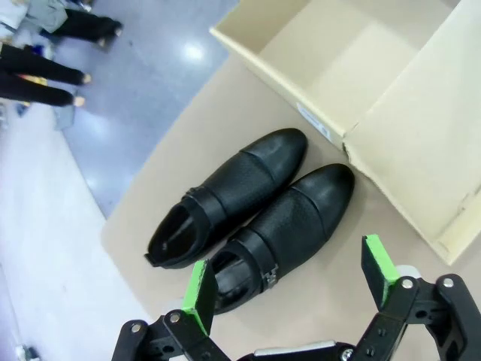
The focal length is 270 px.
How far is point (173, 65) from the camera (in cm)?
160.2
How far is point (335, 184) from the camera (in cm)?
32.7
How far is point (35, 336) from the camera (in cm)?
252.5
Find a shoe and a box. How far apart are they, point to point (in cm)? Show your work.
Shoe: at (256, 174), depth ≈ 34.8 cm
Box: at (366, 68), depth ≈ 34.0 cm
Offset in the image plane ≈ 22.3 cm
Depth offset = 34.8 − 34.0 = 0.8 cm
Total distance = √(offset in the image plane² + depth offset²) = √(22.3² + 0.8²) = 22.3 cm
